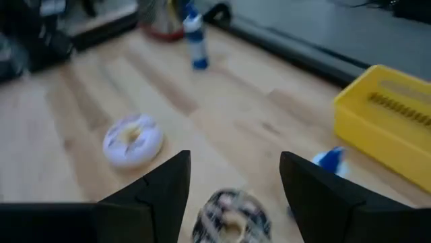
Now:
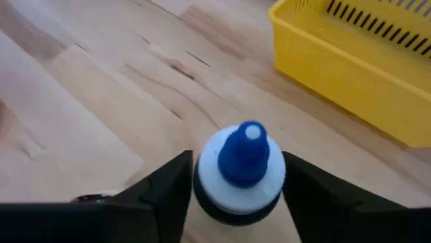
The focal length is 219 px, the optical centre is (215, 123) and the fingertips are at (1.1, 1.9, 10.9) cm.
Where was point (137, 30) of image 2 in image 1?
[240, 101]
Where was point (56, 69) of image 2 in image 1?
[194, 119]
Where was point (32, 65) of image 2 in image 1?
[180, 115]
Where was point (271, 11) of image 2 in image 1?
[336, 99]
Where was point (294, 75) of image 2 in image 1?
[349, 140]
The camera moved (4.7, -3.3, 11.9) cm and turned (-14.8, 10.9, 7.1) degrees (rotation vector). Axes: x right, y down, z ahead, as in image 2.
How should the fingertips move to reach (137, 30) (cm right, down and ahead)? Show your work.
Same point in image 1: (240, 101)
Lens distortion: small
With the camera's turn undone = (240, 101) rotated by (14.8, -10.9, -7.1) degrees = (192, 41)
Shift in x = 192 - 137 = 55 px
Pixels from centre = 192 - 215 = -23 px
Depth = (focal length × move right - pixels from centre × move ahead) / shift = (219 × 4.7 - (-23) × 11.9) / 55 = (1029.3 - (-273.7)) / 55 = 1303 / 55 = 23.7 cm
Right of the camera ≈ -8.6 cm
Down from the camera ≈ -10.1 cm
From the fingertips = (right, down, depth) - fingertips = (-8.6, -10.1, 23.7) - (1.1, 1.9, 10.9) = (-9.7, -12.0, 12.8) cm
If I closed now, would that point be between the fingertips? no
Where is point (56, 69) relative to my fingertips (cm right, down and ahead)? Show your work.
Same point in image 1: (194, 119)
Lens distortion: small
With the camera's turn undone = (194, 119) rotated by (14.8, -10.9, -7.1) degrees = (145, 65)
Shift in x = 145 - 56 = 89 px
Pixels from centre = 145 - 215 = -70 px
Depth = (focal length × move right - pixels from centre × move ahead) / shift = (219 × 4.7 - (-70) × 11.9) / 89 = (1029.3 - (-833)) / 89 = 1862.3 / 89 = 20.9 cm
Right of the camera ≈ -15.5 cm
Down from the camera ≈ -5.2 cm
From the fingertips = (right, down, depth) - fingertips = (-15.5, -5.2, 20.9) - (1.1, 1.9, 10.9) = (-16.6, -7.1, 10.0) cm
If I closed now, would that point be between the fingertips? no
